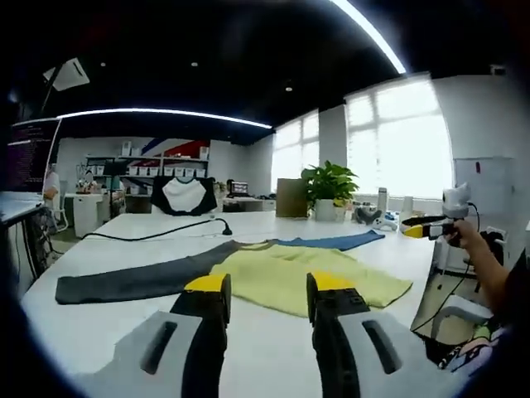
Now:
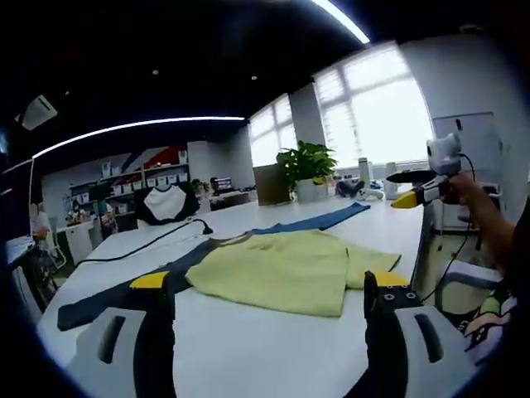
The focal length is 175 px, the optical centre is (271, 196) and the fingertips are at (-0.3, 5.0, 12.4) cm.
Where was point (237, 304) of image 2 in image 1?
[264, 308]
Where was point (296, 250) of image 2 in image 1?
[318, 266]
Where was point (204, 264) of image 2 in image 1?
[228, 264]
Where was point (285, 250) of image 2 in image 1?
[309, 264]
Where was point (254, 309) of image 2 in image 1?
[283, 316]
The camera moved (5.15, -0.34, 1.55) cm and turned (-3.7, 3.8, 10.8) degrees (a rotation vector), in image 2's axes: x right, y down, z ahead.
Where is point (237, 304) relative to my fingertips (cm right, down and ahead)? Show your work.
In image 1: (264, 308)
Lens distortion: too large to triangulate
Depth by eye ≈ 19.8 cm
Right of the camera ≈ -4.5 cm
Down from the camera ≈ 14.4 cm
From the fingertips = (right, down, depth) − fingertips = (-4.5, 14.4, 19.8) − (-0.3, 5.0, 12.4) = (-4.2, 9.4, 7.4) cm
Between the fingers? no
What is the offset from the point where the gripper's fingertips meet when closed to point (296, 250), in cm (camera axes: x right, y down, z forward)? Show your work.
In image 1: (318, 266)
Lens distortion: too large to triangulate
Depth by eye ≈ 34.8 cm
Right of the camera ≈ 5.2 cm
Down from the camera ≈ 11.2 cm
From the fingertips = (right, down, depth) − fingertips = (5.2, 11.2, 34.8) − (-0.3, 5.0, 12.4) = (5.5, 6.2, 22.4) cm
Between the fingers? no
